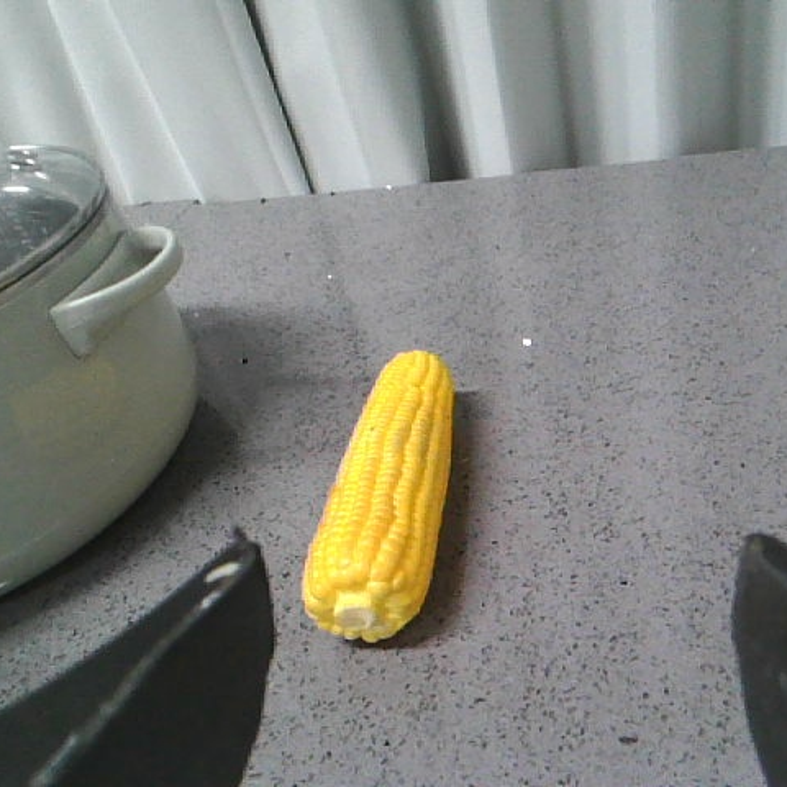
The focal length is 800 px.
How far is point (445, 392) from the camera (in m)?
0.394
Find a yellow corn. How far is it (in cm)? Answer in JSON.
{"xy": [369, 561], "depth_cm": 29.6}
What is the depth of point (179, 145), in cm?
70.9
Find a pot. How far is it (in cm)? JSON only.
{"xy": [82, 364], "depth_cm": 35.3}
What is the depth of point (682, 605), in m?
0.315
